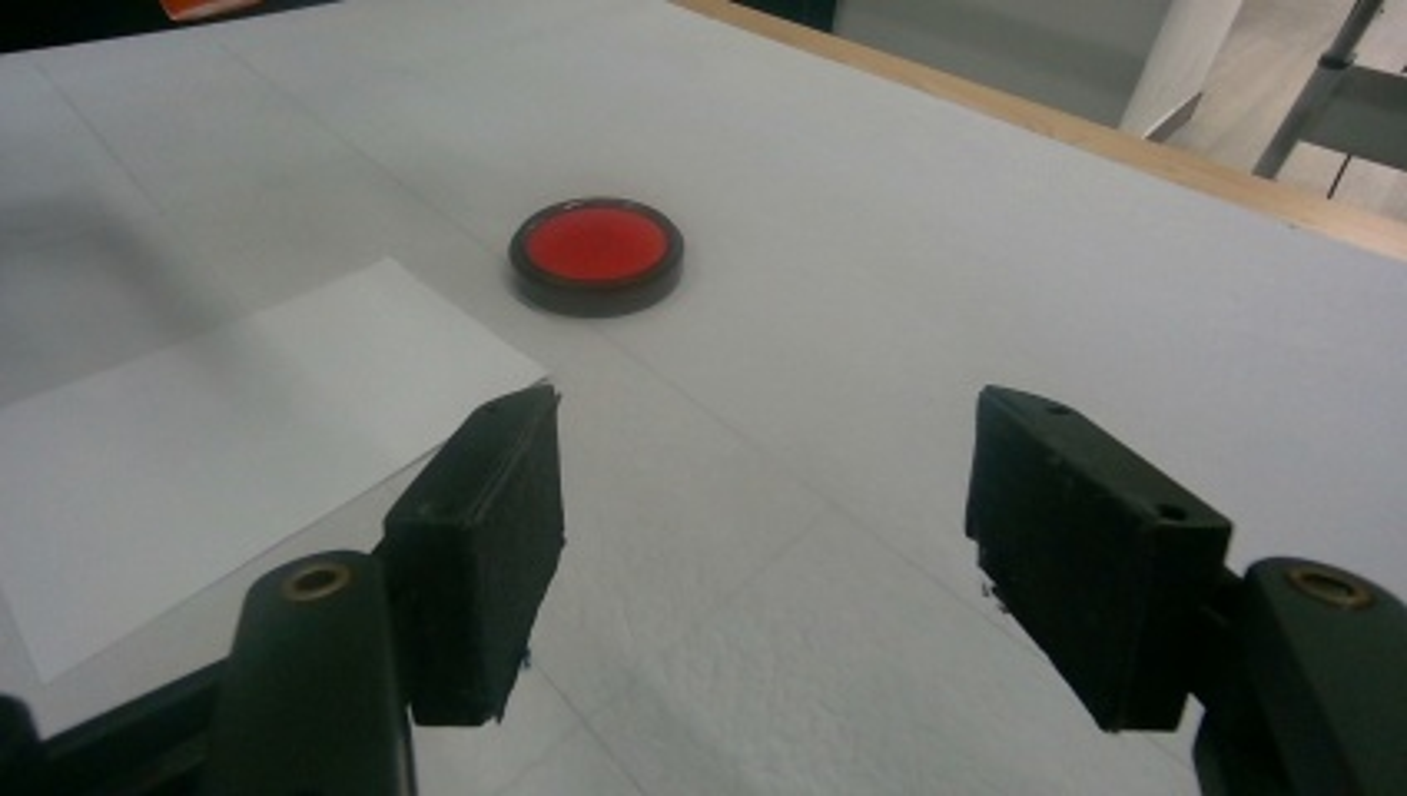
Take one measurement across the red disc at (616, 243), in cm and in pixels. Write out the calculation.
Actual size ≈ 5.6 cm
Edge pixels: (525, 243), (668, 243)
Size in the image = 668 − 525 = 143 px
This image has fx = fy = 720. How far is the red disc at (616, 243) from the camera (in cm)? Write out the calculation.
Distance = focal length × actual size ÷ size in the image = 720 × 5.6 ÷ 143 = 28.2 cm
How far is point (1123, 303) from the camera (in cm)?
29.0
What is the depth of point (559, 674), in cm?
17.1
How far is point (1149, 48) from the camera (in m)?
1.34
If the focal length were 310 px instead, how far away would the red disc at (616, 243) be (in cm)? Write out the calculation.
Distance = focal length × actual size ÷ size in the image = 310 × 5.6 ÷ 143 = 12.1 cm
